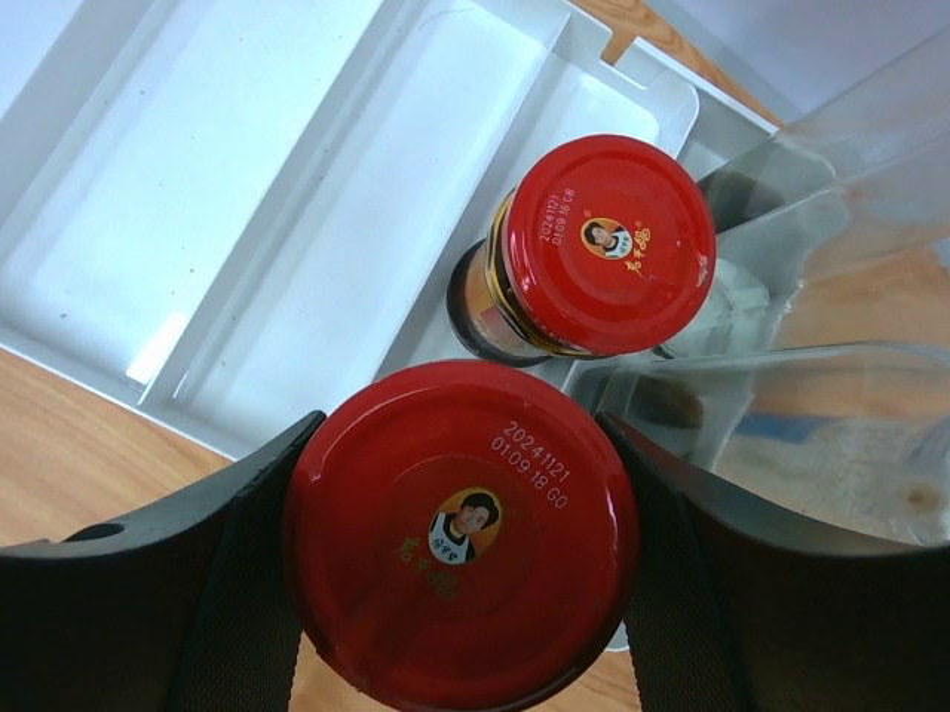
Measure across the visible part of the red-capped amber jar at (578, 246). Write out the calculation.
Physical span ≈ 6.2 cm
Edge pixels: (567, 144), (590, 357)
Span in the image = sqrt((590 - 567)^2 + (357 - 144)^2) = 214 px
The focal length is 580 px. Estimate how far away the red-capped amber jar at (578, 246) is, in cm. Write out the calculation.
Depth = focal length * physical span / span in the image = 580 * 6.2 / 214 = 16.8 cm
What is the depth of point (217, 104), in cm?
27.9
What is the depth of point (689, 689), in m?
0.090
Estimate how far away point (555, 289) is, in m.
0.163
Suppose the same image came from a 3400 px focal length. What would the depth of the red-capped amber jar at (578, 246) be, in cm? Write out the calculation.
Depth = focal length * physical span / span in the image = 3400 * 6.2 / 214 = 98.5 cm
